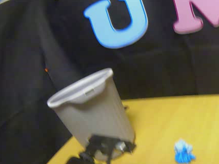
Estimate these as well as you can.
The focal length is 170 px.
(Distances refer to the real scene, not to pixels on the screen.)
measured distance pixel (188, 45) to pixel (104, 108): 37.3 centimeters.
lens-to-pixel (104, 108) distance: 43.5 centimeters.
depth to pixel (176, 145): 37.8 centimeters.
